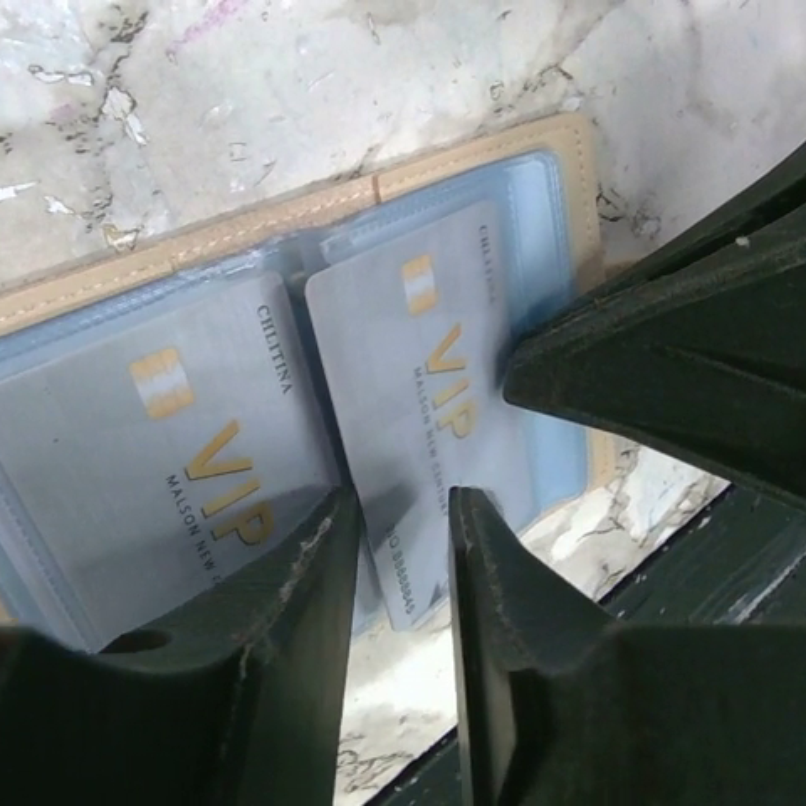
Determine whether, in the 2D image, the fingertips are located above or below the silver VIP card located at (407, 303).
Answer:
Below
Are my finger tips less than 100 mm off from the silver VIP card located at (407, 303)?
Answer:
Yes
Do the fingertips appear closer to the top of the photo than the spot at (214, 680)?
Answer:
Yes
